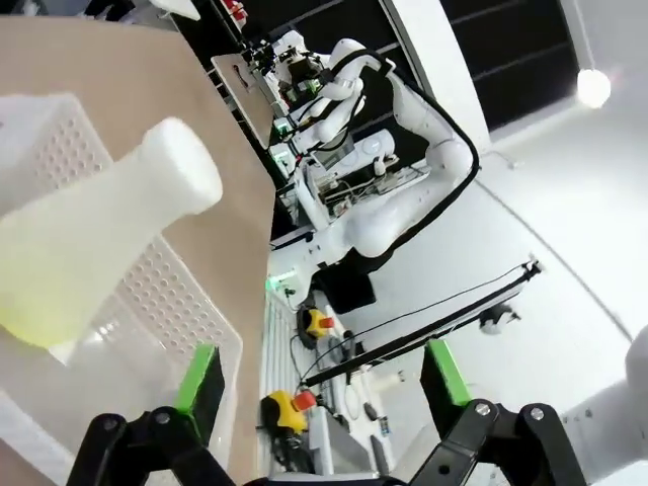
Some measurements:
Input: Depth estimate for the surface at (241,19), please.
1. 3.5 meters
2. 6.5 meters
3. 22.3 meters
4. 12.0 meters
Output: 1. 3.5 meters
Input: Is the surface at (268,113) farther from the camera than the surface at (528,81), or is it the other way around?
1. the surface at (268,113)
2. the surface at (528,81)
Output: 2. the surface at (528,81)
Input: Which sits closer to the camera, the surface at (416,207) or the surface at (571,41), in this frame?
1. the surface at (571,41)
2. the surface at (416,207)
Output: 2. the surface at (416,207)
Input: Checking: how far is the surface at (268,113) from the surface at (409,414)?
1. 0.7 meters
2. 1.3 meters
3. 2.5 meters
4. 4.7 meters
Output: 3. 2.5 meters
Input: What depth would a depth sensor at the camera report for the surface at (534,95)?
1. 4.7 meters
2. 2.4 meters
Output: 1. 4.7 meters
